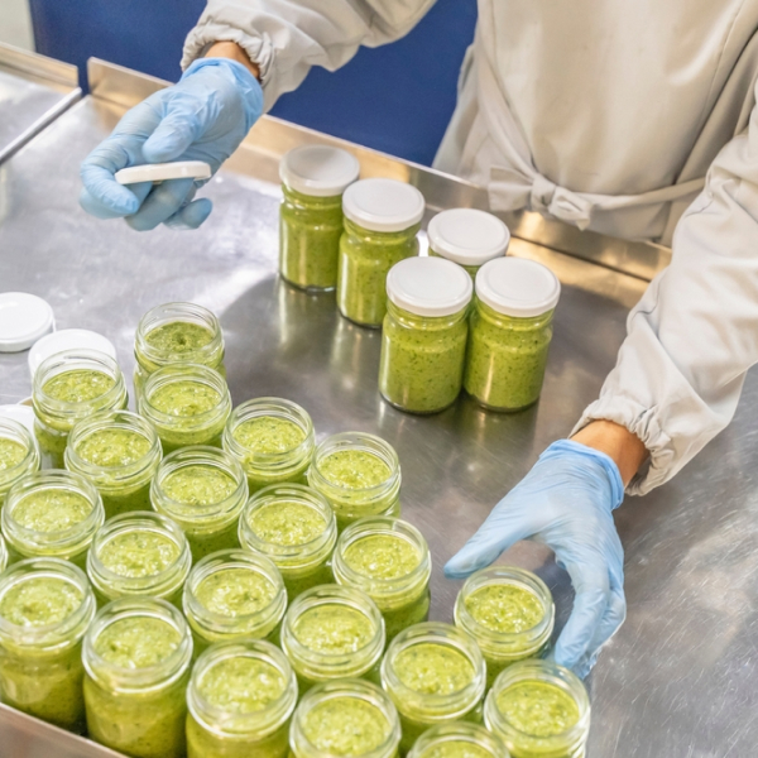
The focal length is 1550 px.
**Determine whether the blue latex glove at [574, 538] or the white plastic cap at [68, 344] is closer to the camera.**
blue latex glove

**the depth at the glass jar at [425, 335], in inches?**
41.6

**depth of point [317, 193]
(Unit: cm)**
113.4

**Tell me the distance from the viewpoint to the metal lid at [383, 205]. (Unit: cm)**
111.5

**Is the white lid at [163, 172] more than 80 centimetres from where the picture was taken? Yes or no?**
yes

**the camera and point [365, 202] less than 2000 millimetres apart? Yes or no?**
yes

